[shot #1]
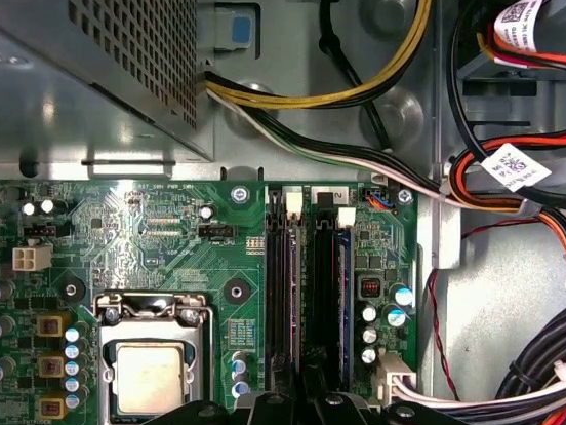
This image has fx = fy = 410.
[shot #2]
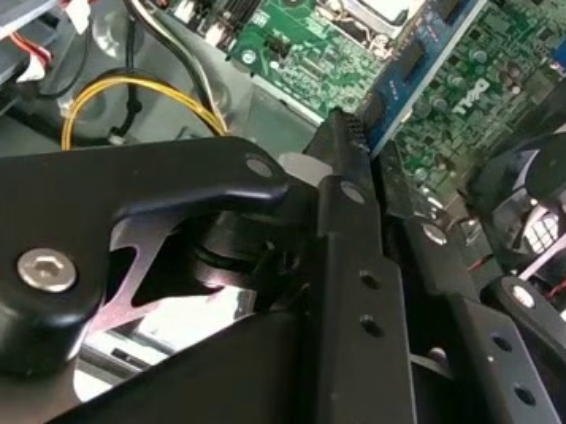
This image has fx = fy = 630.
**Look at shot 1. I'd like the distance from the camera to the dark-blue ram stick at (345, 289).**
About 165 mm

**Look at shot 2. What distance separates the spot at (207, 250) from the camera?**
About 114 mm

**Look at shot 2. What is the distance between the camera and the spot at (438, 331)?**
About 101 mm

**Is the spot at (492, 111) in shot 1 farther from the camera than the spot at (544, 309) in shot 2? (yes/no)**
Yes

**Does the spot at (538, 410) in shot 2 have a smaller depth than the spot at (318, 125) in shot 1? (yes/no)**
Yes

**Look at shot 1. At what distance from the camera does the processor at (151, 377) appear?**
About 175 mm

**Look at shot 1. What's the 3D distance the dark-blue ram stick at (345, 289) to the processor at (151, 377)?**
About 93 mm

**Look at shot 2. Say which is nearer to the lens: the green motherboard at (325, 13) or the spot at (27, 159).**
The spot at (27, 159)

